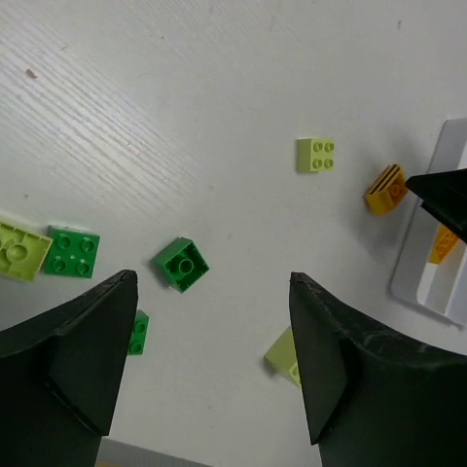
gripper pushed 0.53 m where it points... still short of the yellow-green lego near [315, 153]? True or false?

False.

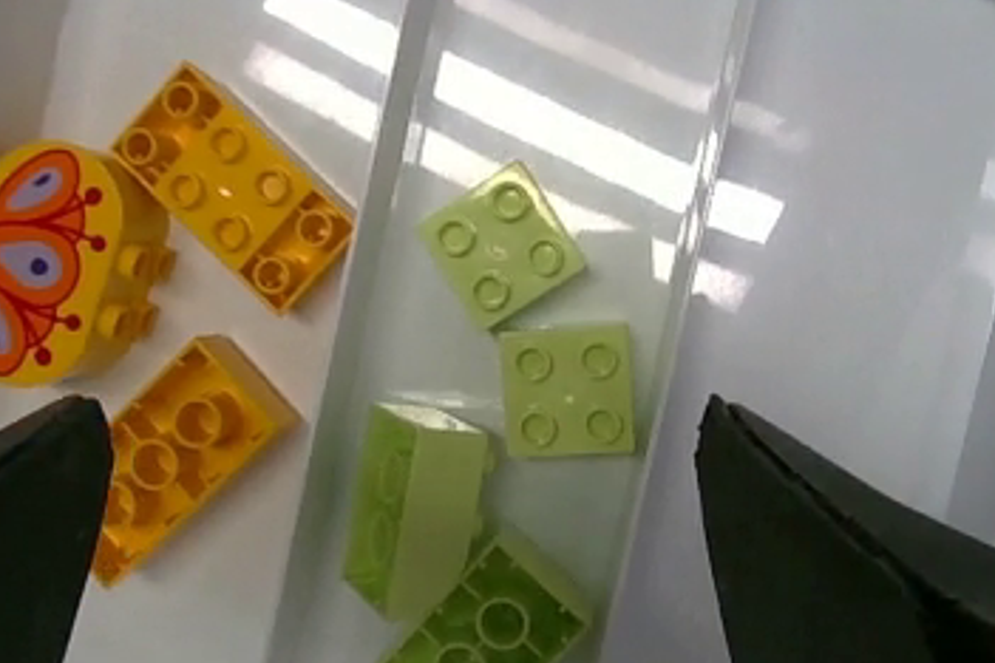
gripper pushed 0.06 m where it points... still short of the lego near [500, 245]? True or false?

True.

